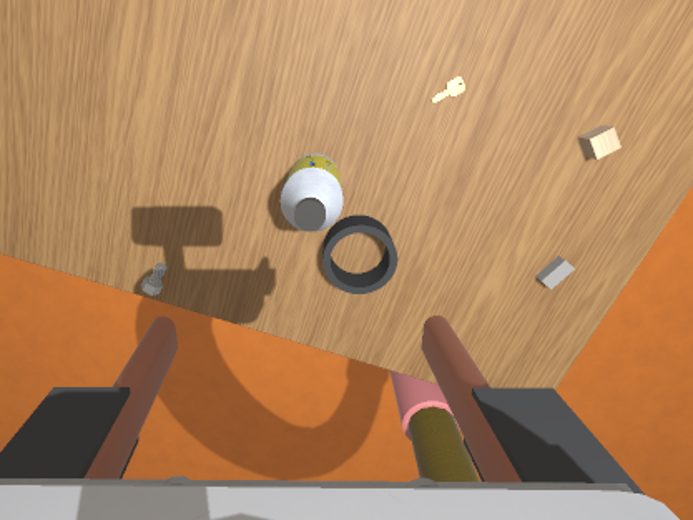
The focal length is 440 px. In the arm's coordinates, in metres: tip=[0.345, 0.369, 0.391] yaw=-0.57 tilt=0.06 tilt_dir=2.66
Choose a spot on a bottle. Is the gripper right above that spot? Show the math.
Bottle: at (311, 191)
Spot straight below the gripper: (319, 144)
Gap right in the picture ≈ -0.005 m
Gap up in the picture ≈ -0.027 m
Picture right, in the arm's axes = (cos(yaw), sin(yaw)) = (cos(-0.57), sin(-0.57)) = (0.842, -0.540)
Picture up, in the arm's axes = (-sin(yaw), cos(yaw)) = (0.540, 0.842)
Move = gap right × picture right + gap up × picture up = -0.005 × (0.842, -0.540) + (-0.027) × (0.540, 0.842) = (-0.019, -0.020) m
Goal = tip + move = (0.345, 0.369) + (-0.019, -0.020) = (0.326, 0.349) m
Length of the move = √((-0.019)² + (-0.020)²) = 0.028 m
Lined up (within 0.02 m)? 0.028 ≥ 0.02, so no
